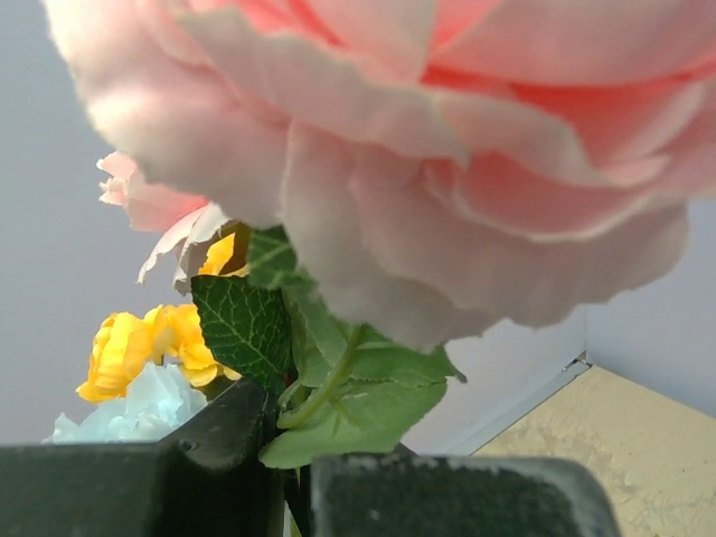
The breadth of the green leaf @ [242, 312] is about 0.018 m.
From the lens, the big pink rose @ [476, 144] is about 0.053 m away.
The estimated depth of the green leaf @ [242, 312] from the camera is 0.096 m.
A string stretched from the yellow flower @ [133, 340] to the green leaf @ [242, 312] would measure 0.169 m.
